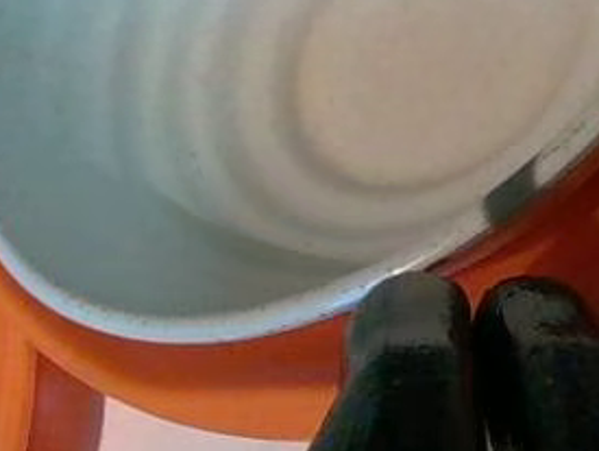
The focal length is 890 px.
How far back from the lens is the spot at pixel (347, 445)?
about 6.8 cm
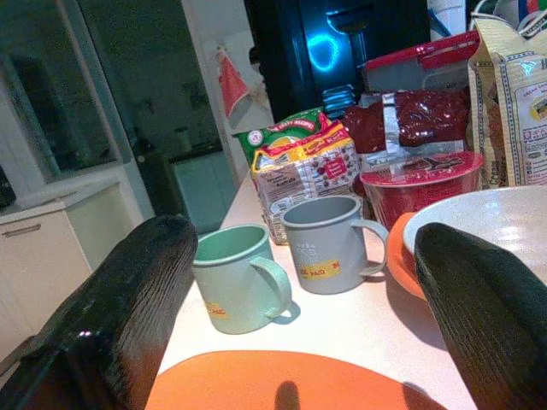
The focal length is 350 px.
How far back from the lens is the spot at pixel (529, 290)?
about 6.2 cm
